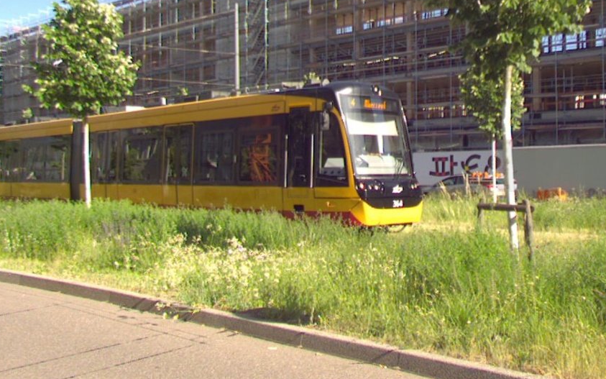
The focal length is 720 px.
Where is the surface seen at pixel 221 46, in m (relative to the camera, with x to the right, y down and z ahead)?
(-7.88, -13.67, 70.84)

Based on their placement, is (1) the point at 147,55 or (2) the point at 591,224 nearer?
(2) the point at 591,224

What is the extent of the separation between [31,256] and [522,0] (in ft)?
27.5

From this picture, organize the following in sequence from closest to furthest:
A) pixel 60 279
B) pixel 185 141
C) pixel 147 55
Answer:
pixel 60 279
pixel 185 141
pixel 147 55

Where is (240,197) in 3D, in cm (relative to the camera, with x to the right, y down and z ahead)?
(-142, 17, 1706)

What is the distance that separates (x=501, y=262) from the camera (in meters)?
5.97

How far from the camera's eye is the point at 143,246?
32.6ft

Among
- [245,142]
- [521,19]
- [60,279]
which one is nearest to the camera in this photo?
[521,19]

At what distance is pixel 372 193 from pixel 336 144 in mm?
2004

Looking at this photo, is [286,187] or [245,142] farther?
[245,142]

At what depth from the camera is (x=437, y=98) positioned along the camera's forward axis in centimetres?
5822

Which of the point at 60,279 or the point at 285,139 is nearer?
the point at 60,279

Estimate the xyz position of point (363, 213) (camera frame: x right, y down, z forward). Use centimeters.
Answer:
(133, 49, 1552)

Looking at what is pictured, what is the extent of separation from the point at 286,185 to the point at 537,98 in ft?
106

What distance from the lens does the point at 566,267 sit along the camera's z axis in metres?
6.81

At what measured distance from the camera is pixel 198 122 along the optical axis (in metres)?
18.6

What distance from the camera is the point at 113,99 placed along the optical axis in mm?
15356

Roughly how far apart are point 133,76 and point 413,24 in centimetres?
3885

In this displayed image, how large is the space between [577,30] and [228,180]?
35.5ft

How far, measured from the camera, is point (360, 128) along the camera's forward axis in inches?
650

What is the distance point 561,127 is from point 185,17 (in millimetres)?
47912

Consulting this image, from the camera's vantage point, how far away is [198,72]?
73661 mm

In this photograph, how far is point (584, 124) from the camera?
142 feet
